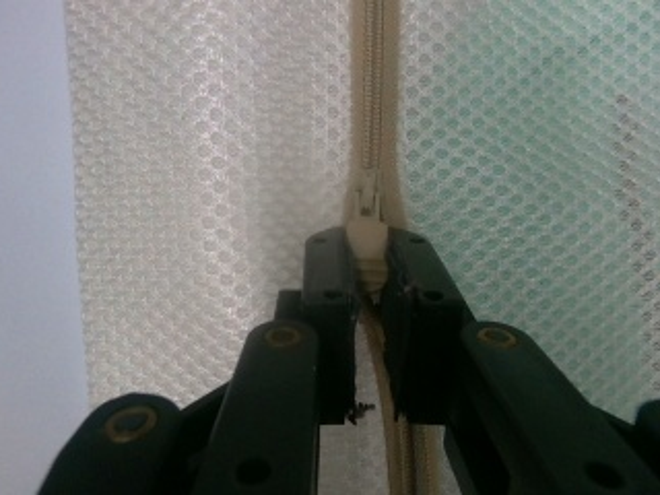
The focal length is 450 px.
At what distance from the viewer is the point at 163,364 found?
117 millimetres

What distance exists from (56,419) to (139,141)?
0.079 m

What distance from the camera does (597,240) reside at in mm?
121

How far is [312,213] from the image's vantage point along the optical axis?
118 mm

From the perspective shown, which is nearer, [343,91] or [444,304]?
[444,304]

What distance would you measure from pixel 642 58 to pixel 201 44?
0.380 ft

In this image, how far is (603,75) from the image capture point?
119mm

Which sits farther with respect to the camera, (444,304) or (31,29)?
(31,29)

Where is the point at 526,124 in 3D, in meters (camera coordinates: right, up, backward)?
(0.052, 0.032, -0.119)

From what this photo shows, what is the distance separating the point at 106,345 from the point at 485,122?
0.379ft

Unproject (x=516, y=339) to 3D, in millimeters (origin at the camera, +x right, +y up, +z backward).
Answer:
(29, -14, -70)

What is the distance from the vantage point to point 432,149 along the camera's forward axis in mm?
117

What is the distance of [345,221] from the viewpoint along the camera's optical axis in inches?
3.96

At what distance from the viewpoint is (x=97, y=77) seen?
4.52 inches

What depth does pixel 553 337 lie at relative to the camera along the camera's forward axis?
0.121 meters

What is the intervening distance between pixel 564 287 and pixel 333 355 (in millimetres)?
77

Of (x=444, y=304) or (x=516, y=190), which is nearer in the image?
(x=444, y=304)
